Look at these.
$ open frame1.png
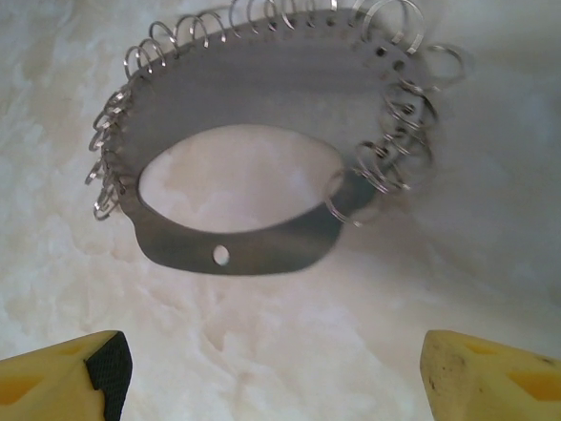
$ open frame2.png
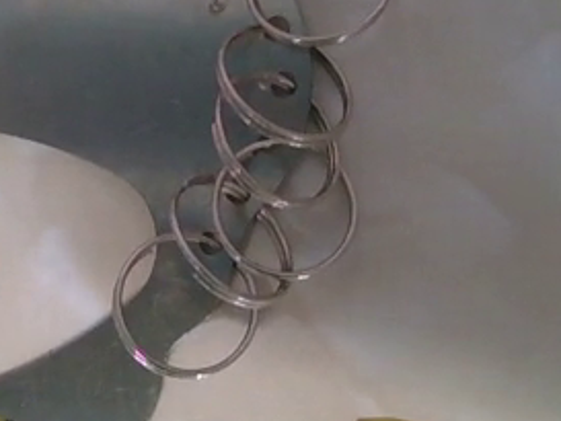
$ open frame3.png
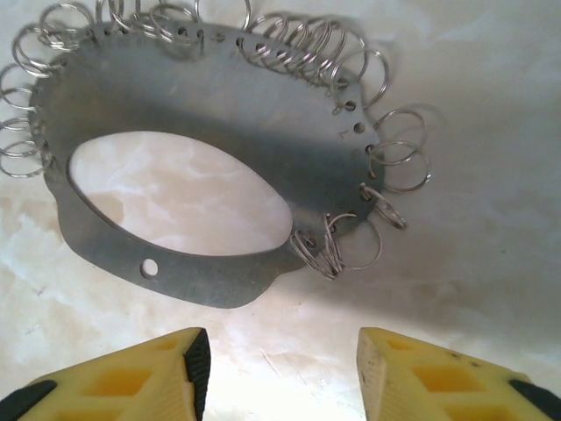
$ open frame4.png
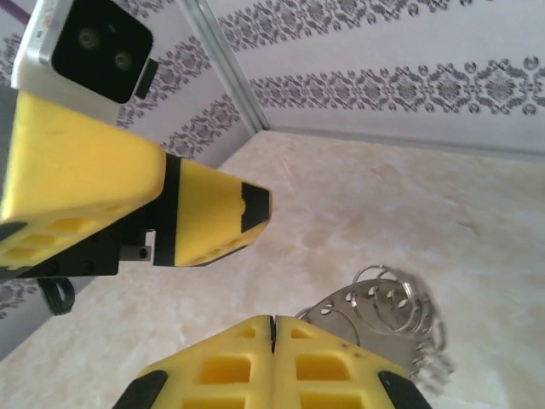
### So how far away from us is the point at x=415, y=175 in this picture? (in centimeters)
44.7

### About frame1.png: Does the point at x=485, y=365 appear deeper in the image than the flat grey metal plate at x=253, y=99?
No.

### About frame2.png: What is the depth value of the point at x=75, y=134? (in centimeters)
14.1

